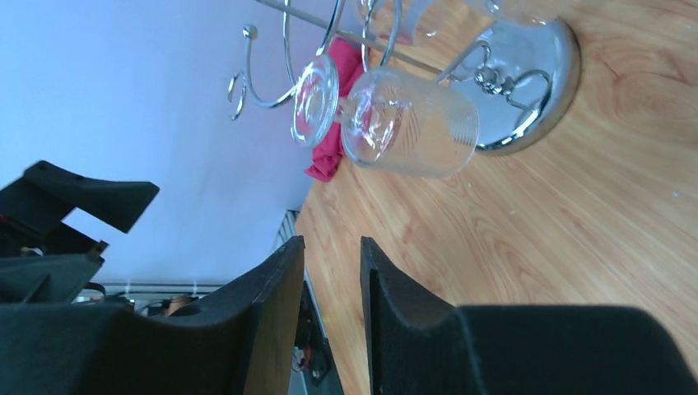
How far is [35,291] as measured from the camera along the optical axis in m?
0.252

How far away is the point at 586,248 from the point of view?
0.938 feet

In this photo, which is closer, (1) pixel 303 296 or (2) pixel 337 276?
(2) pixel 337 276

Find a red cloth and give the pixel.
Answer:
[333,132]

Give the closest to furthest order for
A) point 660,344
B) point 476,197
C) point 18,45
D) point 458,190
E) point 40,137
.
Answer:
point 660,344
point 476,197
point 458,190
point 18,45
point 40,137

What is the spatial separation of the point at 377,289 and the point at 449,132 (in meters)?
0.165

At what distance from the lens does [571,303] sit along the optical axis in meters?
0.290

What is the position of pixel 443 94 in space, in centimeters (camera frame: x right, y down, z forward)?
(6.4, -6.6, 23.0)

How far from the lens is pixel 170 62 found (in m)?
0.606

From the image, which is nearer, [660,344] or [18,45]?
[660,344]

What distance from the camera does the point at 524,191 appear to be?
341mm

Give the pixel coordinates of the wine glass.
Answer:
[407,123]

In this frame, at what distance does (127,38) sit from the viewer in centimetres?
56.4

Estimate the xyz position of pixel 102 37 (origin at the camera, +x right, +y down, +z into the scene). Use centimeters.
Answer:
(-38.4, -24.9, 55.3)

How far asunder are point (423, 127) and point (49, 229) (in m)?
0.330

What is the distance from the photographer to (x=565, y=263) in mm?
298

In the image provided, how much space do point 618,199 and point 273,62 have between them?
0.578m

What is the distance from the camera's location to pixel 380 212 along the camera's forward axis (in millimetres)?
548

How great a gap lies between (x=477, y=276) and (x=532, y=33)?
0.248 m
